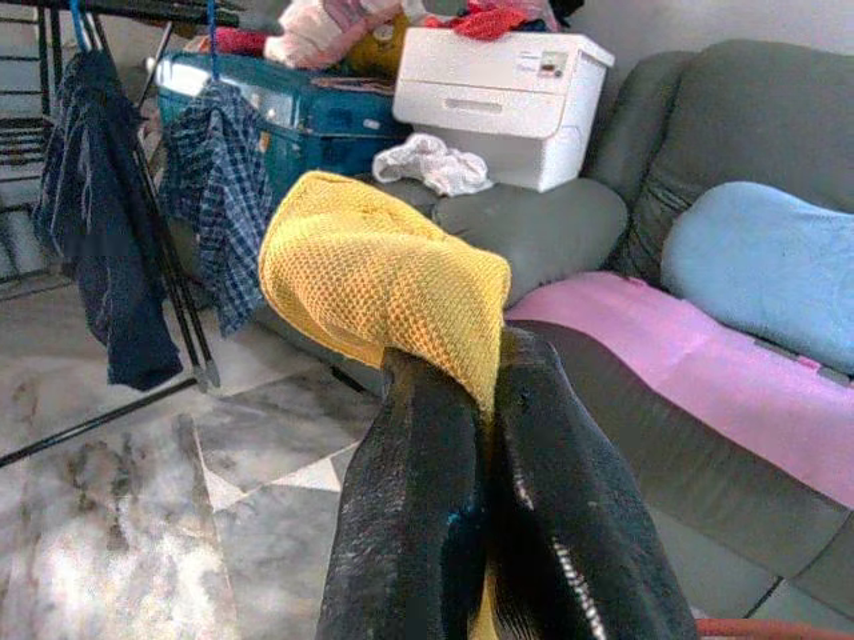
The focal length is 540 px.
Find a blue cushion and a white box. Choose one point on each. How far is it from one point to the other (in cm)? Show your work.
Blue cushion: pixel (761, 266), depth: about 100.5 cm
White box: pixel (502, 87), depth: about 101.2 cm
Offset across the image: about 59.1 cm
Depth offset = 101.2 - 100.5 = 0.7 cm
Straight-line distance = sqrt(offset across the image^2 + depth offset^2) = sqrt(59.1^2 + 0.7^2) = 59.1 cm
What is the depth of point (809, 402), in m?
0.84
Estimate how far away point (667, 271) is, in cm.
112.1
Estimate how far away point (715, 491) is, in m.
0.81
